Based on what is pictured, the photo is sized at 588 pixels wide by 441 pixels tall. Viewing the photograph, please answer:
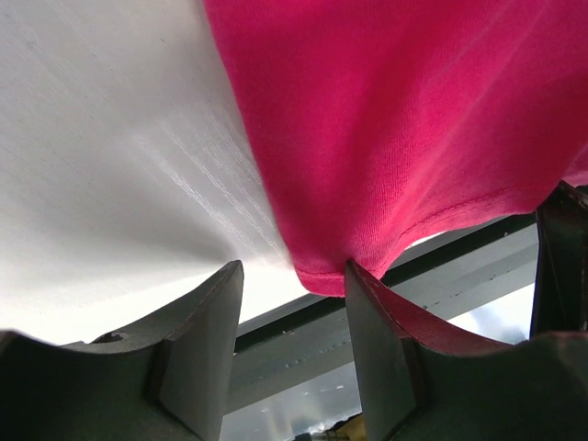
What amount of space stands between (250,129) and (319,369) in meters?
0.269

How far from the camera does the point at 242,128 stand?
0.100 metres

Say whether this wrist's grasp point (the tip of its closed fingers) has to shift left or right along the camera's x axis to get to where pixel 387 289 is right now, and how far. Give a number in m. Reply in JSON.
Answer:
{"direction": "right", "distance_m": 0.029}

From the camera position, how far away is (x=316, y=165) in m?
0.114

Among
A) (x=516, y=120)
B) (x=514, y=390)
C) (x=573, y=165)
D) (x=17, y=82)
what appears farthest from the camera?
(x=573, y=165)

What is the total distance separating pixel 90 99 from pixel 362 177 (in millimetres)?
80

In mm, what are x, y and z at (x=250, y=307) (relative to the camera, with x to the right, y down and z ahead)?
(-24, 43, 190)

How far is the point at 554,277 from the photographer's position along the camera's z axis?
0.519 feet

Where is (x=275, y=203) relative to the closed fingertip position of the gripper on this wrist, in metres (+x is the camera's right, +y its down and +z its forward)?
(-0.006, -0.025, -0.023)

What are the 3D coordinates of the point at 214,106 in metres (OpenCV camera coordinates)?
(-0.021, -0.031, 0.092)

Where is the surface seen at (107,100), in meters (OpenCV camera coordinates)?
(-0.043, -0.029, 0.082)

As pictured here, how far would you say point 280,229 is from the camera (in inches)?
5.48

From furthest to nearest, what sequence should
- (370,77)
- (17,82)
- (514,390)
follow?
(370,77) > (17,82) > (514,390)

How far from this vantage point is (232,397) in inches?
11.89

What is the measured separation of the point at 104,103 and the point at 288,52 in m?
0.044

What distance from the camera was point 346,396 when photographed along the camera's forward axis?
0.466 meters

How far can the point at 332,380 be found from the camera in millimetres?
370

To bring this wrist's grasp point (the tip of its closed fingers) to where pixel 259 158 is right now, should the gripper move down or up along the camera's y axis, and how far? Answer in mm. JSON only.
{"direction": "up", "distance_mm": 37}

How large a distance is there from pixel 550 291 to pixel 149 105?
6.86 inches

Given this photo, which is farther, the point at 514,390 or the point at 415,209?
the point at 415,209

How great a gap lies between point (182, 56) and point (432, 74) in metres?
0.063

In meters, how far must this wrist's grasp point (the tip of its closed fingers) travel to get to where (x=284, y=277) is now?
0.028

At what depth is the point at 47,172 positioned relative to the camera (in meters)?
0.091

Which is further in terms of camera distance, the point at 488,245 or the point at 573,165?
the point at 488,245

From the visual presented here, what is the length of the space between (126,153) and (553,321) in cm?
17.7

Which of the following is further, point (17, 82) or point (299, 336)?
point (299, 336)

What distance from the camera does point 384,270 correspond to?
0.550 ft
